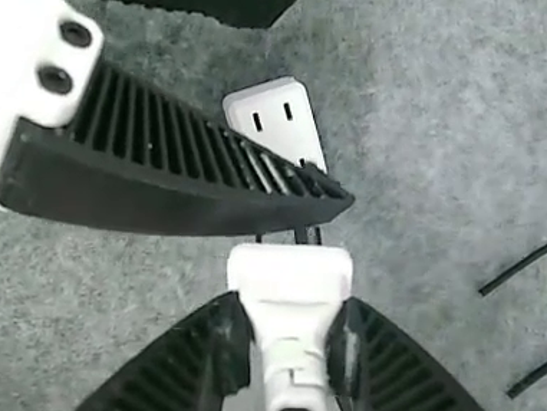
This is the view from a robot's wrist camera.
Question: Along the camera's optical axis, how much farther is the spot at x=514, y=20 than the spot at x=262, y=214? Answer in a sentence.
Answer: Measured from the camera, the spot at x=514, y=20 sits behind the spot at x=262, y=214 by 14.5 centimetres.

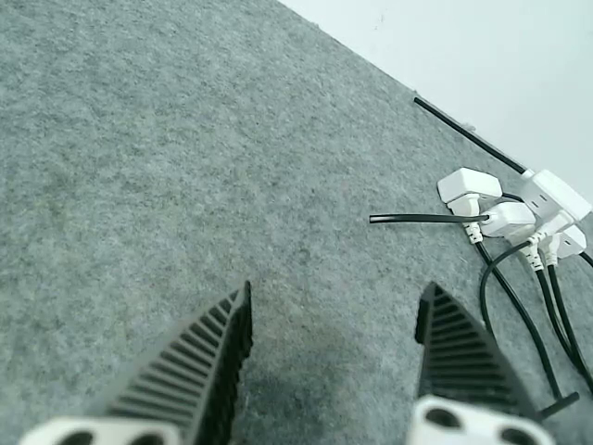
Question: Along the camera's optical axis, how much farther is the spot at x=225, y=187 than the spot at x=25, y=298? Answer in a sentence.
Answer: Measured from the camera, the spot at x=225, y=187 sits behind the spot at x=25, y=298 by 8.1 centimetres.

